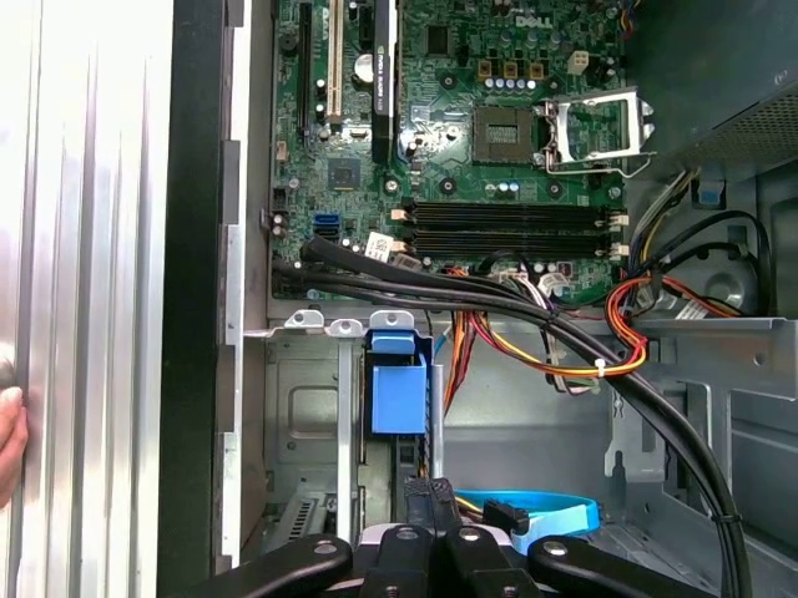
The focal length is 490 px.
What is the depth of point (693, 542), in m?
0.272
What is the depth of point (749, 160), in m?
0.317
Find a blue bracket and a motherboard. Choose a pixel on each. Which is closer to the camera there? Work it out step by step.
Blue bracket: pixel (397, 385), depth ≈ 19.2 cm
Motherboard: pixel (414, 125), depth ≈ 34.1 cm
Comparison: 19.2 < 34.1
Answer: blue bracket
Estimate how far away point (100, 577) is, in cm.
33.3
